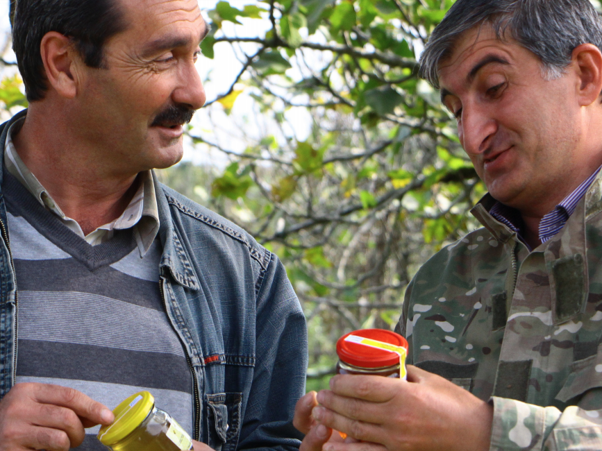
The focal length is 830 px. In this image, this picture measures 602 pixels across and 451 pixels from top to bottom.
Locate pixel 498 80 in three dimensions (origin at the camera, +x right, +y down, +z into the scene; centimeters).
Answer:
(46, -34, 194)

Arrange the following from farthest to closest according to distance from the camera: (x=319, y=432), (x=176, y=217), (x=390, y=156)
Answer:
(x=390, y=156) → (x=176, y=217) → (x=319, y=432)

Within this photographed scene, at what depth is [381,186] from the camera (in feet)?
18.7

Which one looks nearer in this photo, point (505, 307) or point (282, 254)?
point (505, 307)

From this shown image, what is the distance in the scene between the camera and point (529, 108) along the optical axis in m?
1.92

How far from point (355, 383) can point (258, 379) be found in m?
0.91

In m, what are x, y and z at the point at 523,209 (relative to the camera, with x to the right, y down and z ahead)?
(0.56, -0.04, 2.10)

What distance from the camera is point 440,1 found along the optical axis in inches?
133

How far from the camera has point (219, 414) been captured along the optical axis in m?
2.19

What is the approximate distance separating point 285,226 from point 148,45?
265cm

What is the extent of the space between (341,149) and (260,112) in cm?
63

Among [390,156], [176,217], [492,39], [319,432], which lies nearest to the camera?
[319,432]

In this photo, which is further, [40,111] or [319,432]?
[40,111]

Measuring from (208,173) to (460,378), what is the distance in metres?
5.56

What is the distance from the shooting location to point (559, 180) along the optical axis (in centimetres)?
197

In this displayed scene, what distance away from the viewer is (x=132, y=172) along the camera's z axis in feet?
7.27

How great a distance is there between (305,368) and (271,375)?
0.10 metres

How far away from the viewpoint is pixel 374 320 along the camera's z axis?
6.94 m

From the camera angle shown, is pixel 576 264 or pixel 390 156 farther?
pixel 390 156

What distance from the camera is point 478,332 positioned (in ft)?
6.60

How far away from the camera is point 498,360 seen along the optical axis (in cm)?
188

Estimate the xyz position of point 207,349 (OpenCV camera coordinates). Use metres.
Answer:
(-0.25, 0.33, 2.19)

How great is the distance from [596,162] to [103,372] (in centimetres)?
128
